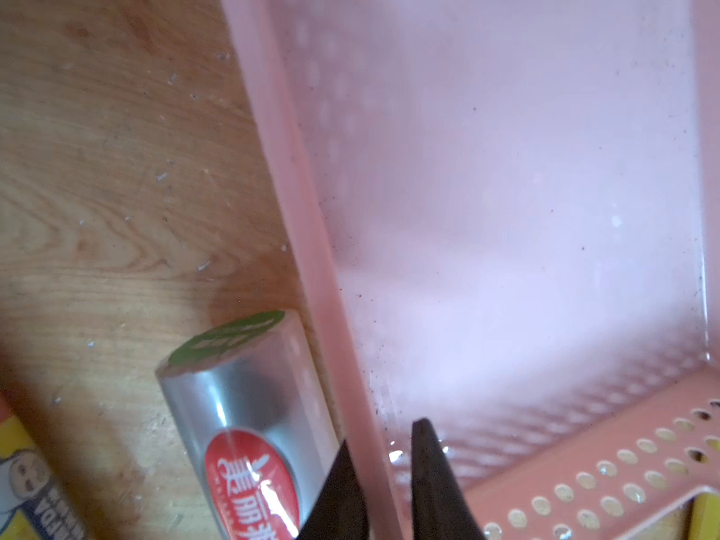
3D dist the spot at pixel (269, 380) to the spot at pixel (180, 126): 10 centimeters
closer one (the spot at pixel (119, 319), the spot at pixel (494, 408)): the spot at pixel (119, 319)
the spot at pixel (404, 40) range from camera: 13 centimeters
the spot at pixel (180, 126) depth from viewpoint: 13 centimeters
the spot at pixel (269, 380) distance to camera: 10 centimeters
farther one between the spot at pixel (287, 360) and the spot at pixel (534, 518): the spot at pixel (534, 518)
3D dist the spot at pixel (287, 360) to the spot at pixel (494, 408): 12 centimeters
